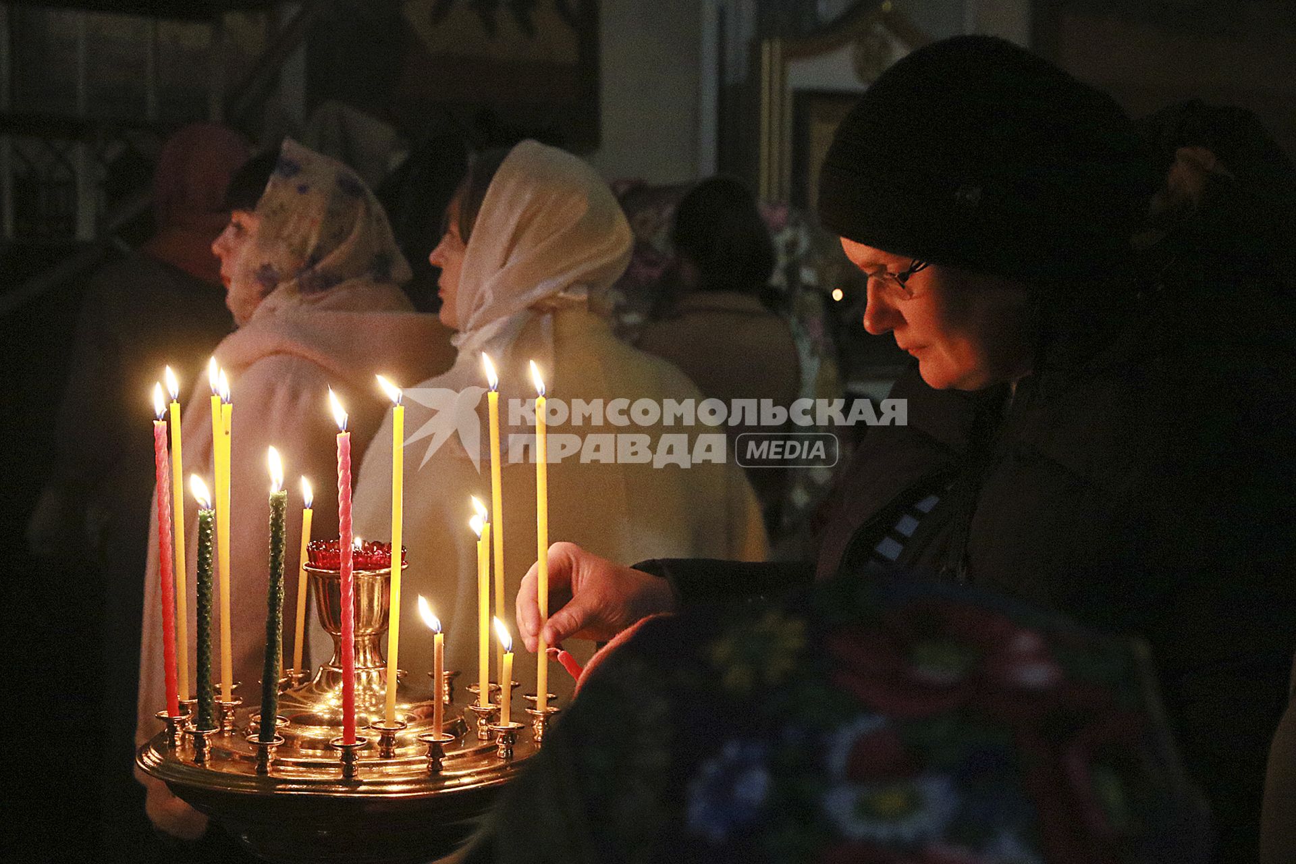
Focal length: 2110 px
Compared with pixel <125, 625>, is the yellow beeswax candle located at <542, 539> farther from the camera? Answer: no
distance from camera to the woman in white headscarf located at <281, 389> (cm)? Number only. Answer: 259.8
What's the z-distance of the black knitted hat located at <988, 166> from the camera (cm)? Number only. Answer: 158.4
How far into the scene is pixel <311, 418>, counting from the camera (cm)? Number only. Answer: 258.8
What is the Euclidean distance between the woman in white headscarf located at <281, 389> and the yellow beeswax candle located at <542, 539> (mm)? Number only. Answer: 1018
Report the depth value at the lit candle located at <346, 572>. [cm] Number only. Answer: 155.0
